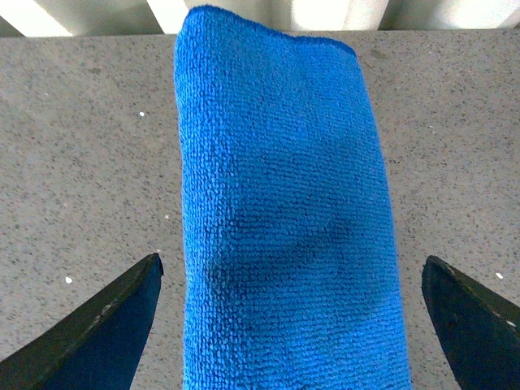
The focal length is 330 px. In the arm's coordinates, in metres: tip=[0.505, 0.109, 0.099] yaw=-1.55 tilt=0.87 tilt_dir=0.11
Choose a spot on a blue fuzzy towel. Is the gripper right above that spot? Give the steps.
Blue fuzzy towel: pixel (280, 211)
Spot straight below the gripper: (288, 276)
Offset right in the picture ≈ -0.003 m
Offset up in the picture ≈ 0.025 m
Picture right, in the arm's axes = (cos(yaw), sin(yaw)) = (cos(-1.55), sin(-1.55)) = (0.021, -1.000)
Picture up, in the arm's axes = (-sin(yaw), cos(yaw)) = (1.000, 0.021)
Move = offset right · picture right + offset up · picture up = -0.003 · (0.021, -1.000) + 0.025 · (1.000, 0.021) = (0.025, 0.004) m
New position = tip + move = (0.505, 0.109) + (0.025, 0.004) = (0.530, 0.113) m
Distance to move = √(0.025² + 0.004²) = 0.025 m
Lined up (within 0.02 m)? 0.025 ≥ 0.02, so no
